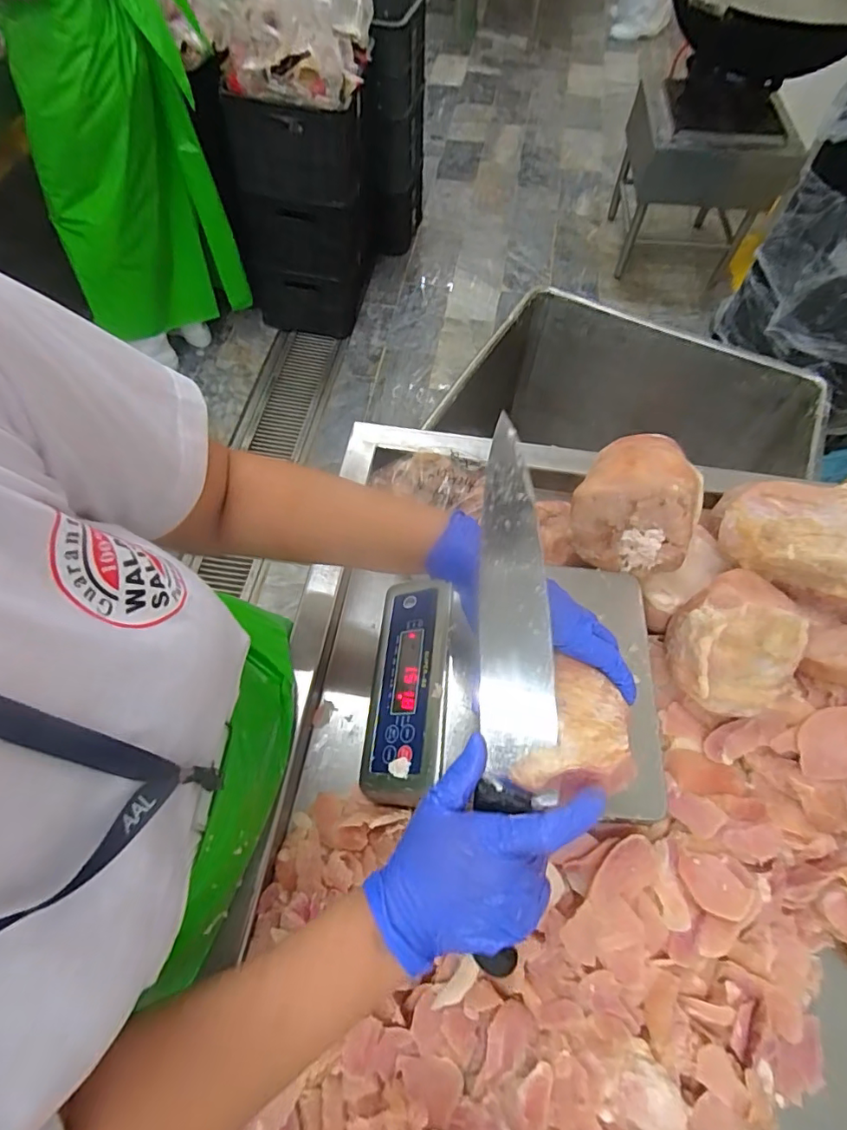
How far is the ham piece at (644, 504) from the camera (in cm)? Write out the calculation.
Edges: (637, 434), (637, 576)
Actual span across the line of sight ≈ 14.0 cm
Span in the image = 576 - 434 = 142 px
Focal length ≈ 520 px
Depth = focal length × actual span / span in the image = 520 × 14.0 / 142 = 51.3 cm
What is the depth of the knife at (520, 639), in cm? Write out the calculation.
Edges: (510, 418), (502, 813)
Actual span across the line of sight ≈ 26.2 cm
Span in the image = √((510 - 502)² + (813 - 418)²) = 395 px
Depth = focal length × actual span / span in the image = 520 × 26.2 / 395 = 34.5 cm
